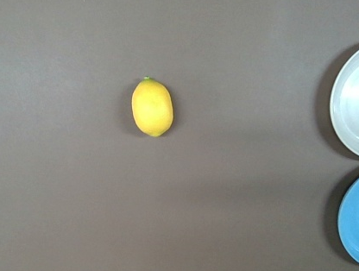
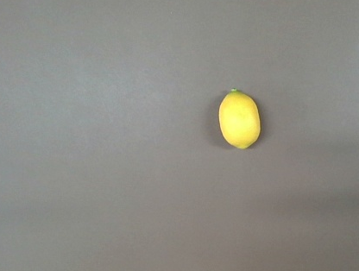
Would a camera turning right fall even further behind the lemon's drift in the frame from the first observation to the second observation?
No.
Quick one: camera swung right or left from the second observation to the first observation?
Right.
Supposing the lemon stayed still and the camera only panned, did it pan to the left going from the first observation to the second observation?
Yes.
